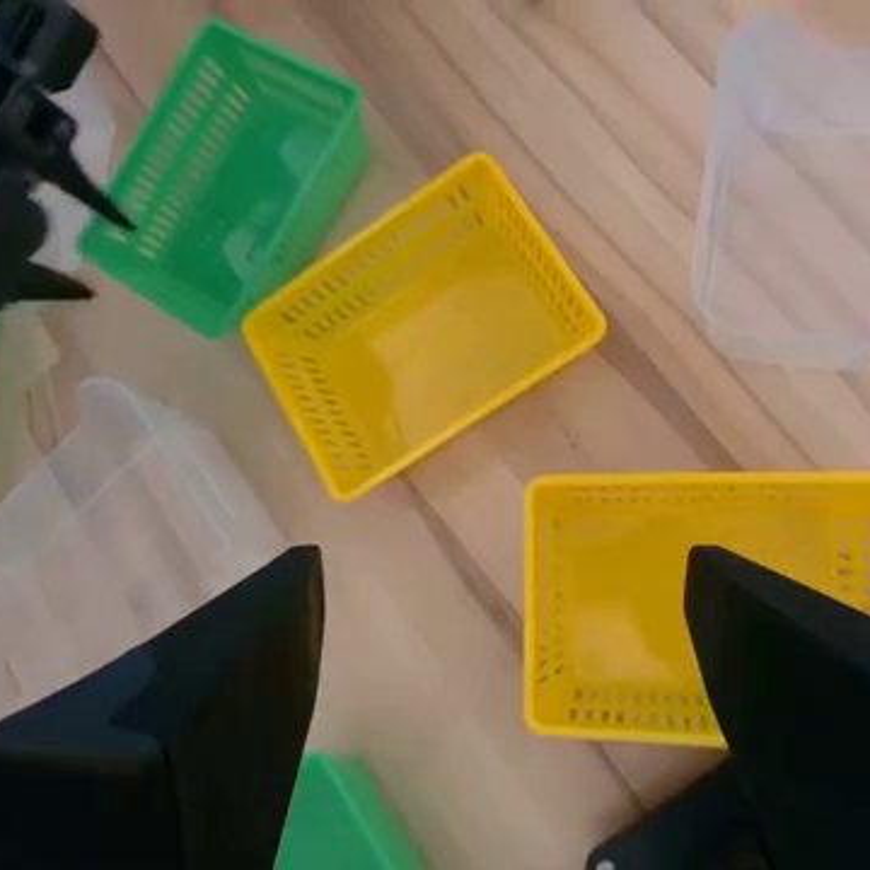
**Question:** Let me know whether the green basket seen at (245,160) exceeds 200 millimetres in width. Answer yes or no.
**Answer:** no

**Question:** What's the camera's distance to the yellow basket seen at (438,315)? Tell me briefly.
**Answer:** Close to 436 millimetres.

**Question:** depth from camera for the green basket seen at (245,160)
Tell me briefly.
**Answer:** 481 millimetres.

